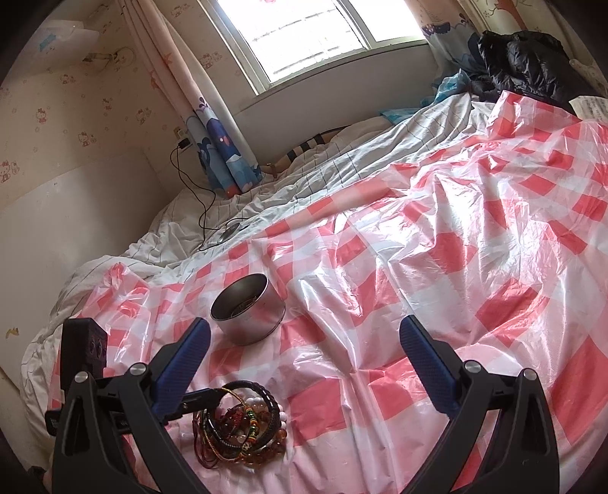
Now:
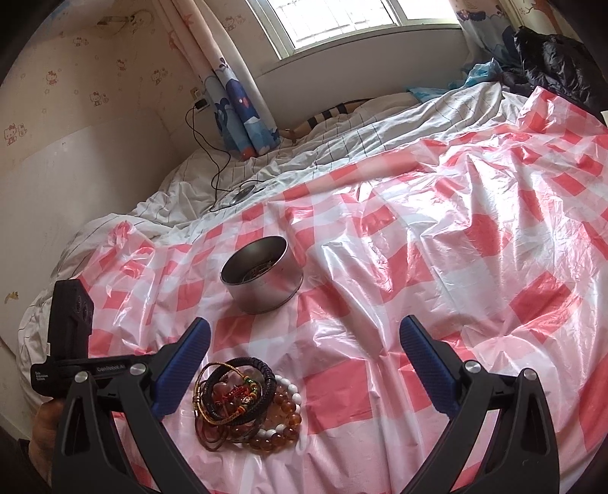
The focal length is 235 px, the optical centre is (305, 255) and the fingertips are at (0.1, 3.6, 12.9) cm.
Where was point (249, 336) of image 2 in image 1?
[238, 365]
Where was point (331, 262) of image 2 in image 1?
[307, 294]
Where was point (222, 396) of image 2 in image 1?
[217, 418]
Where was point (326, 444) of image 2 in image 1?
[308, 453]
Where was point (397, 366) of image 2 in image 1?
[367, 382]
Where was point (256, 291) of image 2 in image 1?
[243, 325]
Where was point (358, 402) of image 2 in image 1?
[333, 414]
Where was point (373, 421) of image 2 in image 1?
[347, 431]
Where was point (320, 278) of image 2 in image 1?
[300, 309]
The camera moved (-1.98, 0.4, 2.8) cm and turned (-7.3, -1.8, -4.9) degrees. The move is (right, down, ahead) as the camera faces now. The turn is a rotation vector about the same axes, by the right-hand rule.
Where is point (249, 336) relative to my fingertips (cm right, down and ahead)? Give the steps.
Match in image 1: (238, 365)
Lens distortion: too large to triangulate
Depth ≈ 24.3 cm
Right of the camera ≈ -6.2 cm
Down from the camera ≈ 9.0 cm
Offset = (right, down, depth) − fingertips = (-6.2, 9.0, 24.3) − (0.1, 3.6, 12.9) = (-6.3, 5.4, 11.4) cm
Would closing now pinch that exact spot? no
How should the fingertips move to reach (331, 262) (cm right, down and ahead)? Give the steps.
Match in image 1: (307, 294)
Lens distortion: small
With the camera's turn undone = (307, 294) rotated by (7.3, 1.8, 4.9) degrees = (312, 264)
Shift in x = 312 − 331 = -19 px
Pixels from centre = 312 − 305 = 7 px
Depth = (focal length × move right − pixels from centre × move ahead) ÷ shift = (235 × (-1.98) − 7 × 2.8) ÷ (-19) = (-465.3 − 19.6) ÷ (-19) = -484.9 ÷ (-19) = 25.5 cm
Right of the camera = (x − centre x) × depth ÷ focal length = (331 − 305) × 25.5 ÷ 235 = 2.8 cm
Down from the camera = (y − centre y) × depth ÷ focal length = (262 − 255) × 25.5 ÷ 235 = 0.8 cm
Offset = (right, down, depth) − fingertips = (2.8, 0.8, 25.5) − (0.1, 3.6, 12.9) = (2.7, -2.8, 12.6) cm
Would closing now pinch that exact spot? no
